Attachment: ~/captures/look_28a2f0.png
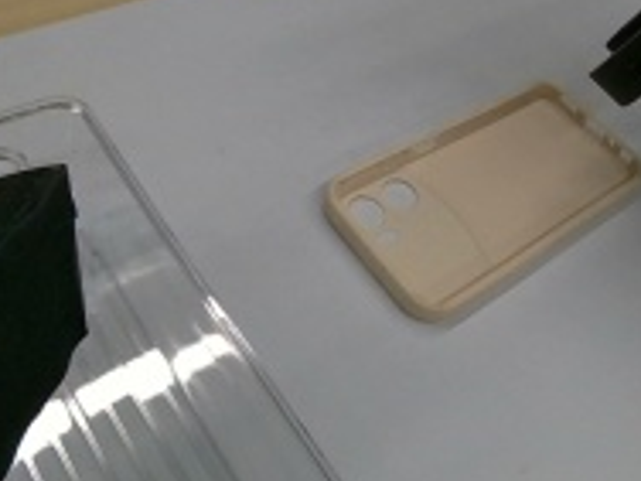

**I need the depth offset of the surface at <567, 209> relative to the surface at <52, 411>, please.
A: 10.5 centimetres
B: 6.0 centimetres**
A

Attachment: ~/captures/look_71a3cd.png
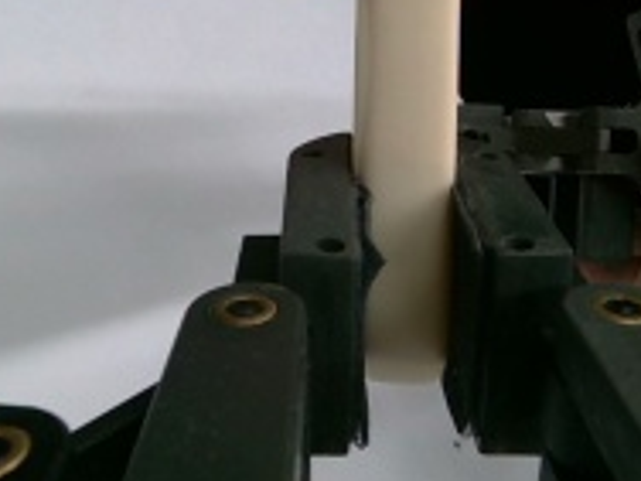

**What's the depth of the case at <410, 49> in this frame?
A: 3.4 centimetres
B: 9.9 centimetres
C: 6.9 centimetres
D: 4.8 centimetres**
B

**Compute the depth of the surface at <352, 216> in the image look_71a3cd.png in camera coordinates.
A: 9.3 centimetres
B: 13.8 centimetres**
A

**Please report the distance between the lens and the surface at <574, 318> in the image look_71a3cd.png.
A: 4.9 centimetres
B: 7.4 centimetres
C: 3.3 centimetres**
B

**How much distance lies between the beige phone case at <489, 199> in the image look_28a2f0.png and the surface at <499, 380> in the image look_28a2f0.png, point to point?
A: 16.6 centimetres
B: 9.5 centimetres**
B

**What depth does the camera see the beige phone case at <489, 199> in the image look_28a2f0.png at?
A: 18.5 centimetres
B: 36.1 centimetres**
B

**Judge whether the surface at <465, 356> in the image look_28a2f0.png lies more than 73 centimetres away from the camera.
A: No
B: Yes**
A

